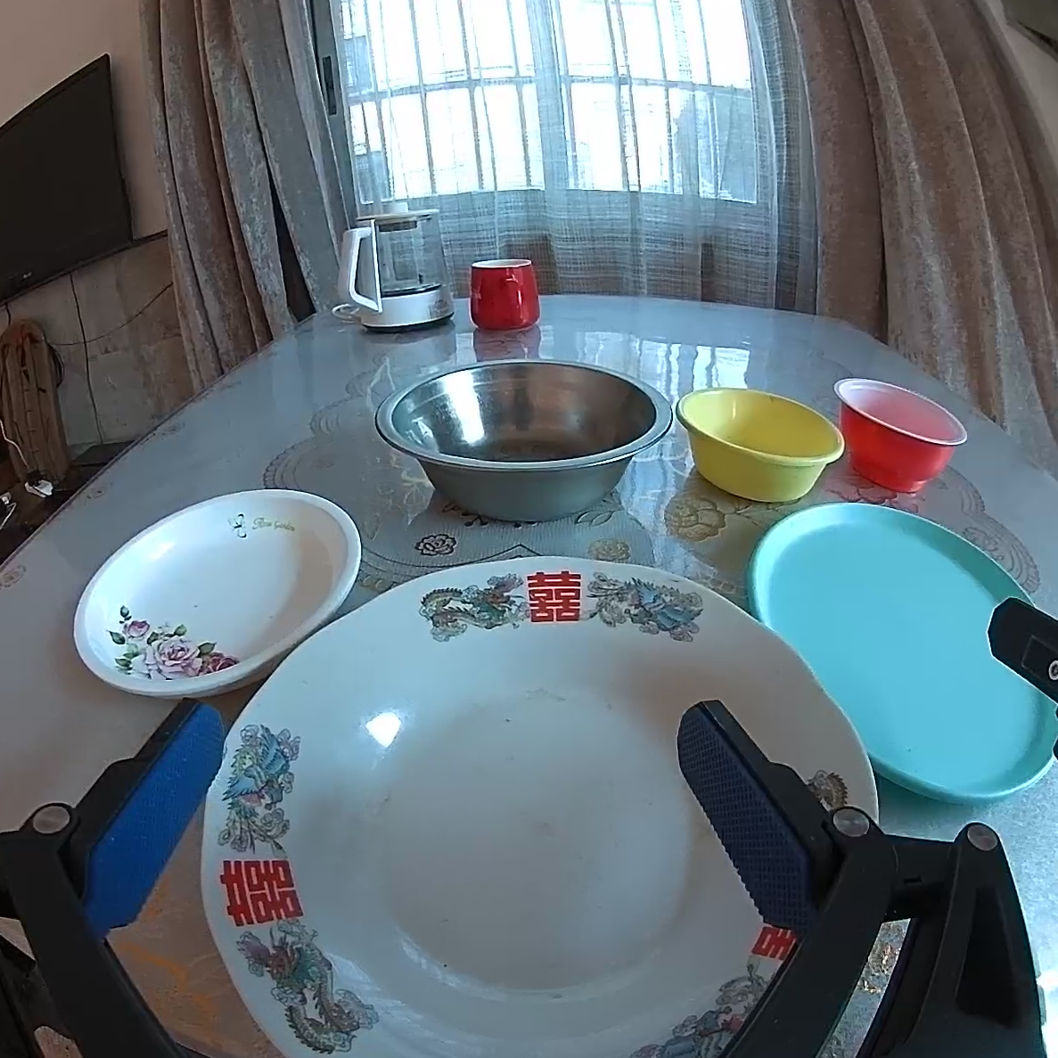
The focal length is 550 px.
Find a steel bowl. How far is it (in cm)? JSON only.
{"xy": [521, 434], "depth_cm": 37.1}
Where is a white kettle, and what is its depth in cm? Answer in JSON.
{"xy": [391, 280], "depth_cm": 68.0}
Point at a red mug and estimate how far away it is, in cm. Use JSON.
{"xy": [504, 291], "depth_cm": 62.6}
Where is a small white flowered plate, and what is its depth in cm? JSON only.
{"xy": [217, 590], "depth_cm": 27.2}
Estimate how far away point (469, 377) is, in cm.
36.5
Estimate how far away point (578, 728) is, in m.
0.18
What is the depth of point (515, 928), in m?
0.13
